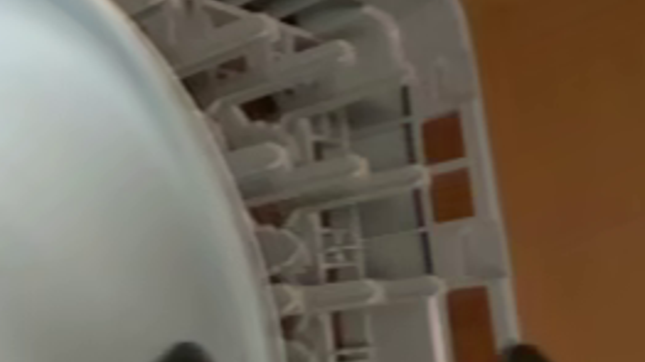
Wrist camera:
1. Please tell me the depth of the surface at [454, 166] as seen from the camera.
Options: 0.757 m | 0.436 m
0.436 m
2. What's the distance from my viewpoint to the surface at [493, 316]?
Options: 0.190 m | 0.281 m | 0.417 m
0.417 m
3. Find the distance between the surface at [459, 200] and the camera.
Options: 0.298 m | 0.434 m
0.434 m
